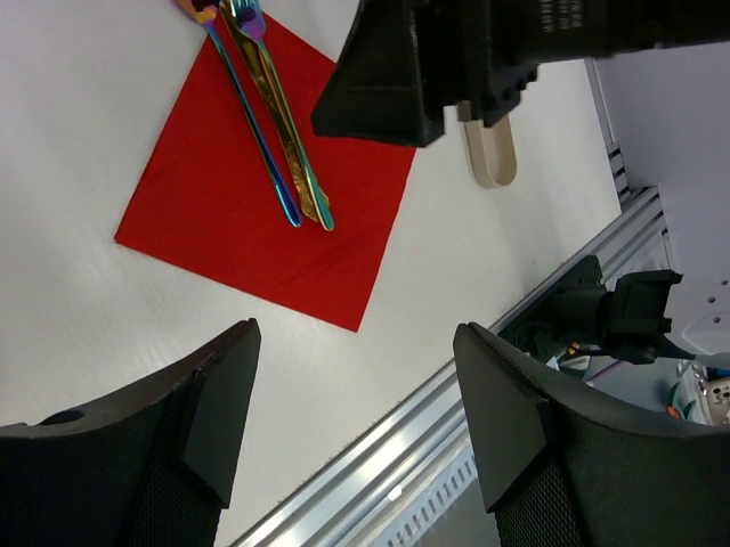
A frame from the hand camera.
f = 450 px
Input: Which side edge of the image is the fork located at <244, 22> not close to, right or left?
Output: right
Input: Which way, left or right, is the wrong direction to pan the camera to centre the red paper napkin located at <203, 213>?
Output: right
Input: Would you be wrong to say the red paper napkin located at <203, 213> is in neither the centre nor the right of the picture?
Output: no
